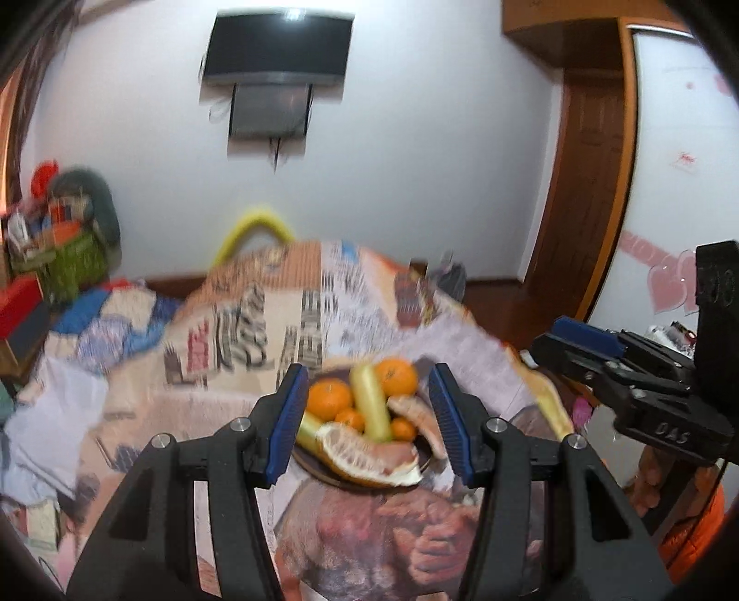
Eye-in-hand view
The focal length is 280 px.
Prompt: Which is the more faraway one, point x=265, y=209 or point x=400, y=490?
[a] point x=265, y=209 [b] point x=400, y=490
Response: [a]

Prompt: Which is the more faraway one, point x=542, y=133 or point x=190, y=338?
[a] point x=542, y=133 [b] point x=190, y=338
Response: [a]

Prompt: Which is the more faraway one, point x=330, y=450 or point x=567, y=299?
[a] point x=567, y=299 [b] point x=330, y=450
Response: [a]

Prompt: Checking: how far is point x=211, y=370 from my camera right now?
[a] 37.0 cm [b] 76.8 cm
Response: [a]

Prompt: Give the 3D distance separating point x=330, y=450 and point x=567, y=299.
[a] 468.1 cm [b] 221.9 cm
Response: [b]

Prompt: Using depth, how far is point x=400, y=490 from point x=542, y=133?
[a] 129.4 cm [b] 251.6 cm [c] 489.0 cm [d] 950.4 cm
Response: [b]

